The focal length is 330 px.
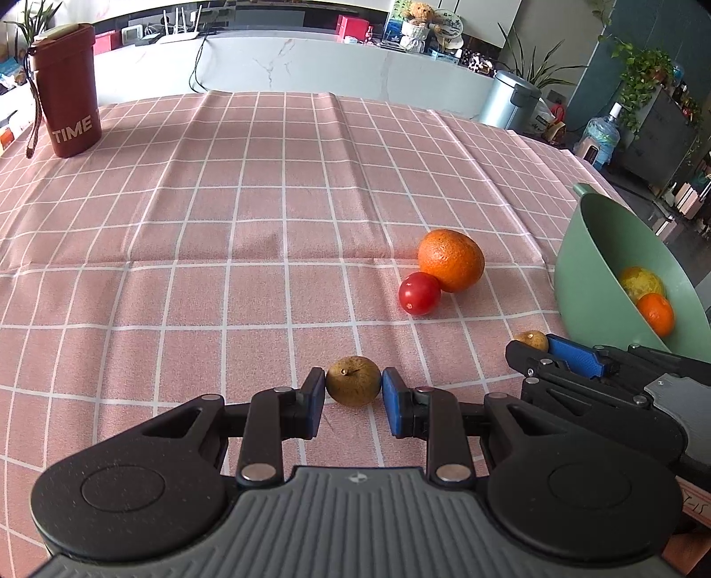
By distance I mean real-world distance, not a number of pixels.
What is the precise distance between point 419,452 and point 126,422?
0.516ft

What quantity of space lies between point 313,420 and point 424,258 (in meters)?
0.143

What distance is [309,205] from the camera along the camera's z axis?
0.260m

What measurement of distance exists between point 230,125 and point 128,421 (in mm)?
323

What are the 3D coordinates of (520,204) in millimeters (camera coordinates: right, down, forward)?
(190, -108, 343)

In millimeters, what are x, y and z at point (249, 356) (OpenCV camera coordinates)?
(-60, 32, 175)

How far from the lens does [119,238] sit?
20.0 cm

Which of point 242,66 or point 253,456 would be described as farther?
point 242,66

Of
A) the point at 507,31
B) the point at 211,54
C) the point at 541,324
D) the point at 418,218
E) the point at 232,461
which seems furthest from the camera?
the point at 507,31

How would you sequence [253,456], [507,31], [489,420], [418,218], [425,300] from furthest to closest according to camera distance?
[507,31], [418,218], [425,300], [489,420], [253,456]

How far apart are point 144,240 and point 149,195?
0.192 ft

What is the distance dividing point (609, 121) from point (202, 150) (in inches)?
103.94

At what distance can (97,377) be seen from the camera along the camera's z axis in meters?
0.143

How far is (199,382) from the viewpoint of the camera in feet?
0.522

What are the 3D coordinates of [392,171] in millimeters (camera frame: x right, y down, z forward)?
(36, -127, 319)

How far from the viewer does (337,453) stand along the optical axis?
0.154m

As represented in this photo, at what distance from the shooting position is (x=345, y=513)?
0.049 meters

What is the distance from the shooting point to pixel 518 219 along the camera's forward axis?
0.313 m

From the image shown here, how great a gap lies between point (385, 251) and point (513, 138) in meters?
0.439

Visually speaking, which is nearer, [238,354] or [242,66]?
[238,354]

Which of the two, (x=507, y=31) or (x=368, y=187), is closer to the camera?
(x=368, y=187)

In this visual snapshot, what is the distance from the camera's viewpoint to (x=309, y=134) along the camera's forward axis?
1.100 ft

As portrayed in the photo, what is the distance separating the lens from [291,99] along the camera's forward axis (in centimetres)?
39.3
